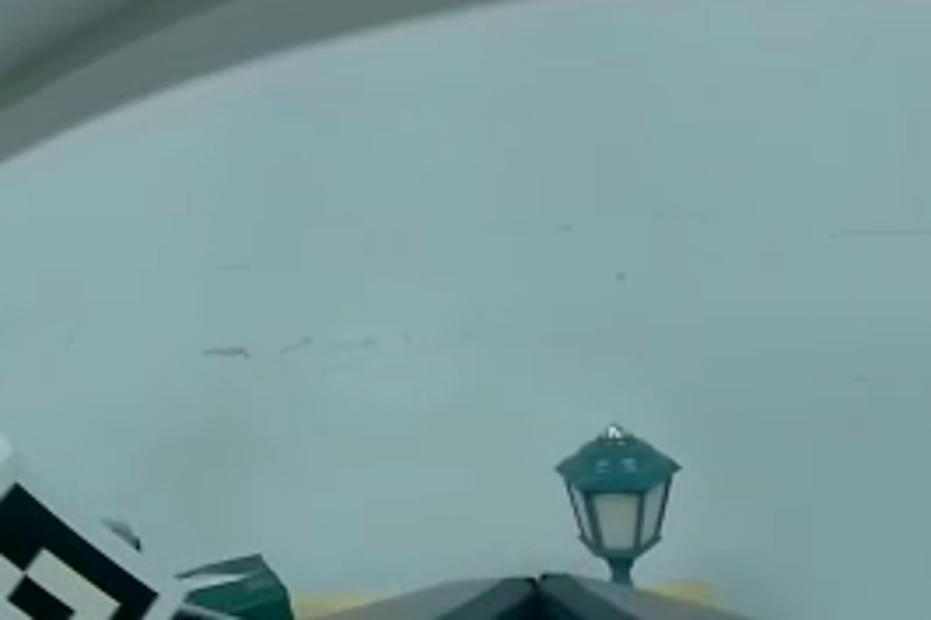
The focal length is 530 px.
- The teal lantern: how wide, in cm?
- 7.7 cm
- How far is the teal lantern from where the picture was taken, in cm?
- 31.1 cm
